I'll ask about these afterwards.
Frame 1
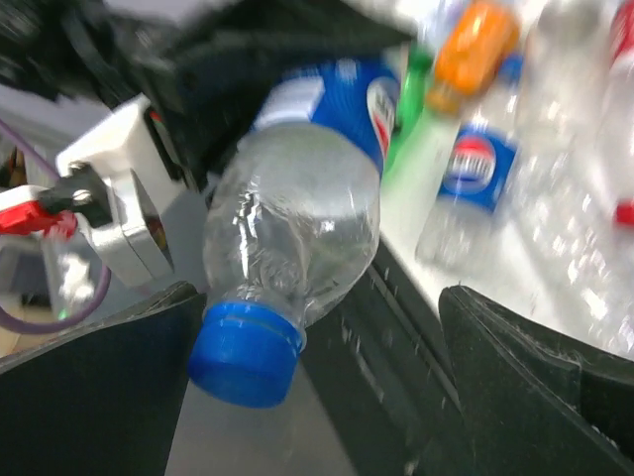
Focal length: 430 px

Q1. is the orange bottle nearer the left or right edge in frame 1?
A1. right

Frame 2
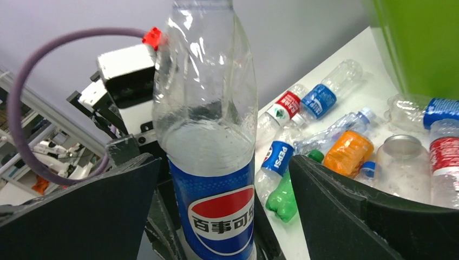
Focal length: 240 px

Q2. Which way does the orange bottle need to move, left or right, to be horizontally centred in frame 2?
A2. left

